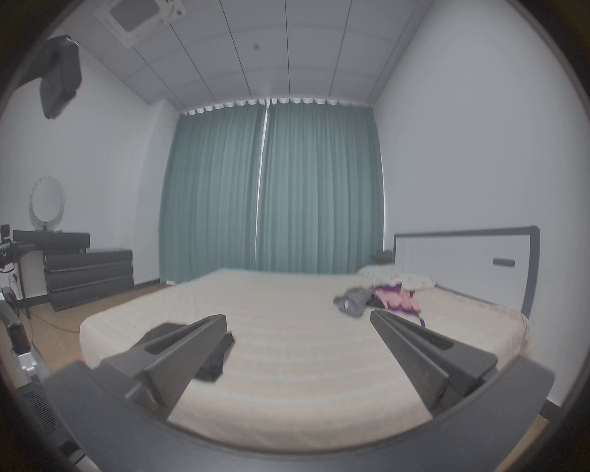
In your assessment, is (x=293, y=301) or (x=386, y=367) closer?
(x=386, y=367)

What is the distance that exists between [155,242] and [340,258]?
8.951 ft

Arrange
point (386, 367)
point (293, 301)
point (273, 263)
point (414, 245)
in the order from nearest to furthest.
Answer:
point (386, 367) < point (293, 301) < point (414, 245) < point (273, 263)

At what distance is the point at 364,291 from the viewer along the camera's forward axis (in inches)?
31.04

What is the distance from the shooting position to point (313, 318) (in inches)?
27.29

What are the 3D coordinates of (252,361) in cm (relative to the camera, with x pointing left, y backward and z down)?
(12.6, -39.0, 37.3)

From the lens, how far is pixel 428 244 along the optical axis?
44.45 inches

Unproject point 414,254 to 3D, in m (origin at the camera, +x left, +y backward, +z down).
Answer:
(-1.156, -1.311, 0.173)

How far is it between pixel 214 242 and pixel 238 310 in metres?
1.535

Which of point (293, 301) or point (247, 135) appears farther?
point (247, 135)

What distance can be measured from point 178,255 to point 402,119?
345.5 cm

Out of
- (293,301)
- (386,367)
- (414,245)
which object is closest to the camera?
(386,367)

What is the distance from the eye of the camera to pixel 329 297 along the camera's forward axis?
984 millimetres

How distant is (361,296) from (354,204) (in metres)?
1.490

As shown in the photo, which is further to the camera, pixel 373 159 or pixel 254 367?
pixel 373 159

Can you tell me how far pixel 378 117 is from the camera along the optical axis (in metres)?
1.892

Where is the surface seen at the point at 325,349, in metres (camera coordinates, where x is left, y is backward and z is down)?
(-0.105, -0.465, 0.384)

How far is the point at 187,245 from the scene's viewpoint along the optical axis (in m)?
2.027

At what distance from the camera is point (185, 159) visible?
2045 mm

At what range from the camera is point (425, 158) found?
44.46 inches

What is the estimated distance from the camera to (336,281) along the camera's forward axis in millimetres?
1390

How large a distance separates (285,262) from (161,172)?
7.850 feet

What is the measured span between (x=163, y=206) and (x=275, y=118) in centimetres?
217.7
